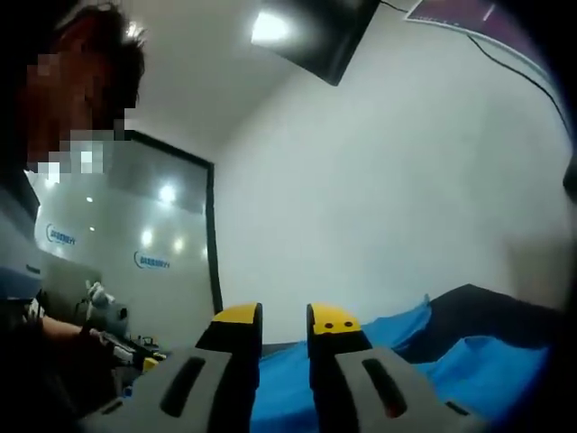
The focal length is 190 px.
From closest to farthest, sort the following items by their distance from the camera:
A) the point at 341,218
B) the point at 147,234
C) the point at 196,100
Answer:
the point at 341,218 → the point at 147,234 → the point at 196,100

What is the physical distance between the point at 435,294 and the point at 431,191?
36.5 cm

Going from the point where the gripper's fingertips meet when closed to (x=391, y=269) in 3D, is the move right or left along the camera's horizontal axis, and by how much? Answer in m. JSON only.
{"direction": "right", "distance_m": 0.355}

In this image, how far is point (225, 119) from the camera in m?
1.406

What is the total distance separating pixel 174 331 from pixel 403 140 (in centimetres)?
150.9

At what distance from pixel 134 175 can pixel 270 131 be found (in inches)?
40.05

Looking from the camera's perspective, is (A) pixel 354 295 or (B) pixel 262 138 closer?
(A) pixel 354 295

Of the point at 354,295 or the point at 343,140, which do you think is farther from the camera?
the point at 343,140

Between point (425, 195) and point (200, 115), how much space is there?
5.213 feet

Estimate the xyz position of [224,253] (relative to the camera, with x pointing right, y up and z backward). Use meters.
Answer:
(-0.419, -0.246, -1.184)

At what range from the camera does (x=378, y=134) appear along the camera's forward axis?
0.730m

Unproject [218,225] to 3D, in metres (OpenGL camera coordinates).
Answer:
(-0.494, -0.062, -1.294)

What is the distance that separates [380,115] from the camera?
74.0 cm

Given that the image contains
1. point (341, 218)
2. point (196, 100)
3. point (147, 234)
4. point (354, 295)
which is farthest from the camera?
point (196, 100)

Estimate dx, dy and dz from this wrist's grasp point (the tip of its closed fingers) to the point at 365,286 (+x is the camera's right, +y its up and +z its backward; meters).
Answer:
(0.273, -0.202, -0.497)

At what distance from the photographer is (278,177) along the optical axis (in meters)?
1.037

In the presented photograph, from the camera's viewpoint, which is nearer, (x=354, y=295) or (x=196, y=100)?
(x=354, y=295)

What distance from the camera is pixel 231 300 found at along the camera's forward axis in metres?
1.039

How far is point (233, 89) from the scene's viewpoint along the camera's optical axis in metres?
1.188

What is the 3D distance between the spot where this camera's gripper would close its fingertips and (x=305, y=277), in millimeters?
690

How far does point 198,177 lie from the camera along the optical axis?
4.878 feet

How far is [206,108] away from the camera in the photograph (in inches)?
48.78

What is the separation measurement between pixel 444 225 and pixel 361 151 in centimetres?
47.8

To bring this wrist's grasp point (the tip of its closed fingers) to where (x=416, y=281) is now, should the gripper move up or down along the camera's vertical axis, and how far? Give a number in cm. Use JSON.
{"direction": "down", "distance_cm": 16.9}

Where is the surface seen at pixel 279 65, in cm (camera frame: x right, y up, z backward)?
(-6.2, 115.9, -112.2)

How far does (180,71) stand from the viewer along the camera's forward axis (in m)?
0.878

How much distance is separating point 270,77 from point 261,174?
840 mm
